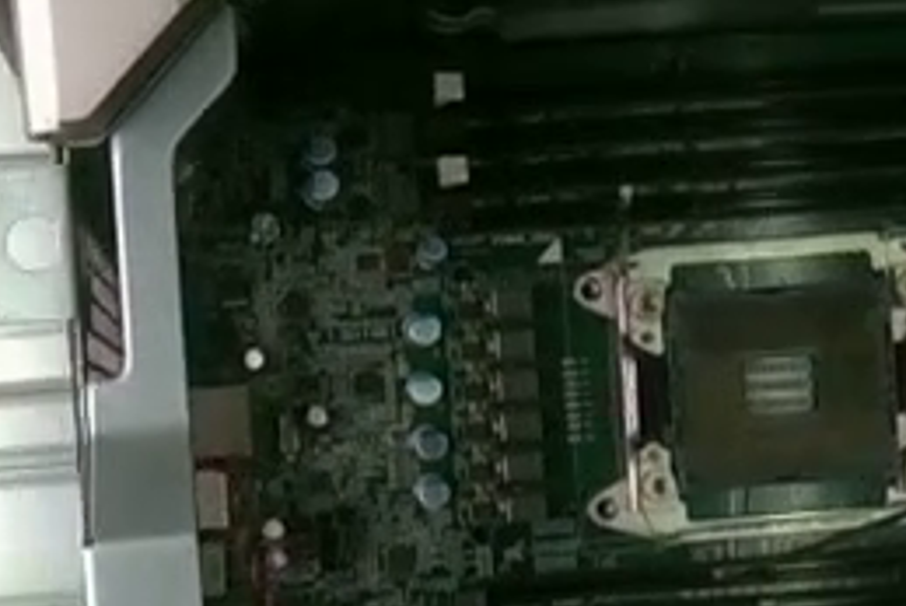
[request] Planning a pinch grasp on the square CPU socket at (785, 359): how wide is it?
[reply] 0.06 m, roughly.
